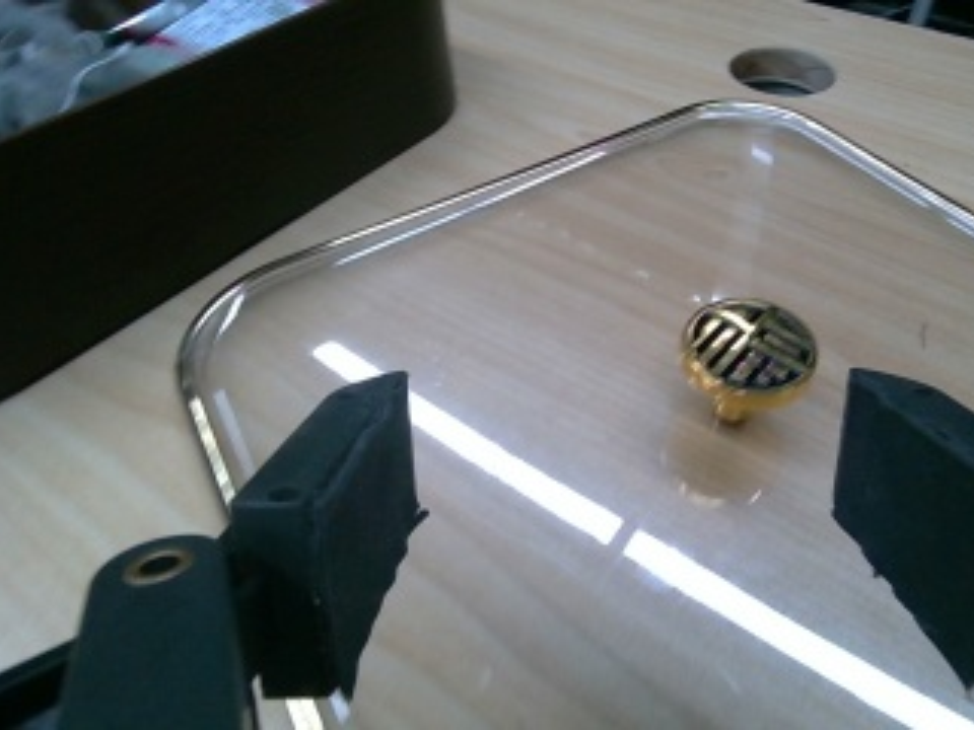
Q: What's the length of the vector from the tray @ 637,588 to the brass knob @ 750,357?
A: Roughly 6.0 cm in a straight line.
